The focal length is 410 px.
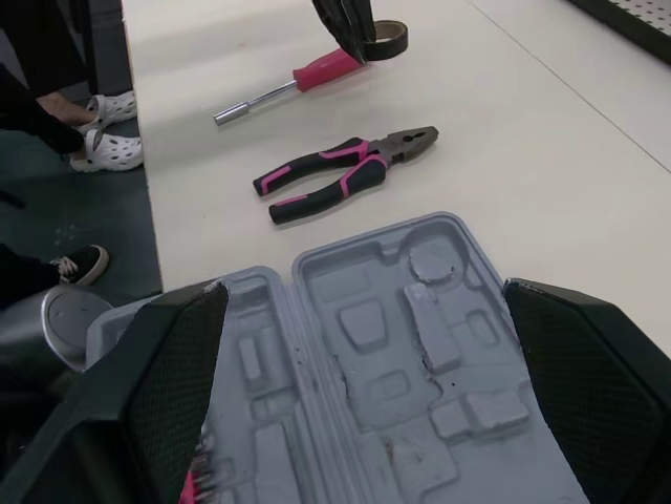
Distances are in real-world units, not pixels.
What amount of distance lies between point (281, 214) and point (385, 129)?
0.137m

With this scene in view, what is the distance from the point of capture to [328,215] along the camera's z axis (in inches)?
12.32

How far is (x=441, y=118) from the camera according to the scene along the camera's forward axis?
0.374 m

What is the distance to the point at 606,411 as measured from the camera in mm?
66

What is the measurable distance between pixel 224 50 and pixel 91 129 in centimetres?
108.6

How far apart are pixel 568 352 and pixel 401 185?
0.263 meters

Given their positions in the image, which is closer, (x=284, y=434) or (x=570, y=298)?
(x=570, y=298)

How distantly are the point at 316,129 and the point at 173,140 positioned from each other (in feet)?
0.431

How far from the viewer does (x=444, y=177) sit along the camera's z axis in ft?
1.084

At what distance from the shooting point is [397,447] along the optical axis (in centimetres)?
21.0

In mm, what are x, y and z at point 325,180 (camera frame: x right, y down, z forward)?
(-7, -59, 332)

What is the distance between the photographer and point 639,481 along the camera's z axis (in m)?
0.060

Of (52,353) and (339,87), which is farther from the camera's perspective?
(339,87)

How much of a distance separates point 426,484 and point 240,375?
0.378 ft

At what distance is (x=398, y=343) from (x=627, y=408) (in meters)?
0.184

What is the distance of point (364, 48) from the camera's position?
0.957 feet

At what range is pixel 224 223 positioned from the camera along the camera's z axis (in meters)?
0.315

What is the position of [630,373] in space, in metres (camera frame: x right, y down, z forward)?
(0.045, 0.018, 0.061)

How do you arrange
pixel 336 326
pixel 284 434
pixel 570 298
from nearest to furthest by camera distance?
pixel 570 298 < pixel 284 434 < pixel 336 326

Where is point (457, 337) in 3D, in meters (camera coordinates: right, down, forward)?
(0.072, 0.050, 0.240)

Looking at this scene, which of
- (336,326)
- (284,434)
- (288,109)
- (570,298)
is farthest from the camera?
(288,109)

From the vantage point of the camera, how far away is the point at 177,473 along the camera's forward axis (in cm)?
7.1
